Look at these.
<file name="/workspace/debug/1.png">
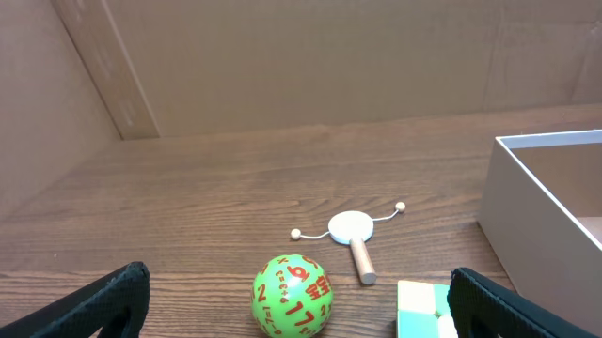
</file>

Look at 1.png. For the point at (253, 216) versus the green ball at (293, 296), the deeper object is the point at (253, 216).
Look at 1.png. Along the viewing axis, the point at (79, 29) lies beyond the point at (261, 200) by 13.7 centimetres.
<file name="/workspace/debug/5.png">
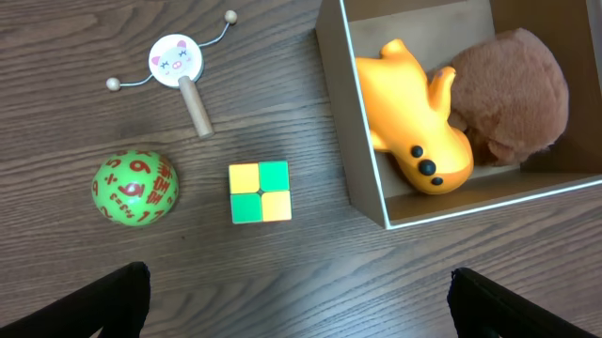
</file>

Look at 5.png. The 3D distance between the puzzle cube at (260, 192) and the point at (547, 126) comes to 23.0 centimetres.
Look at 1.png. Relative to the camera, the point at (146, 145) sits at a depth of 65.1 centimetres.
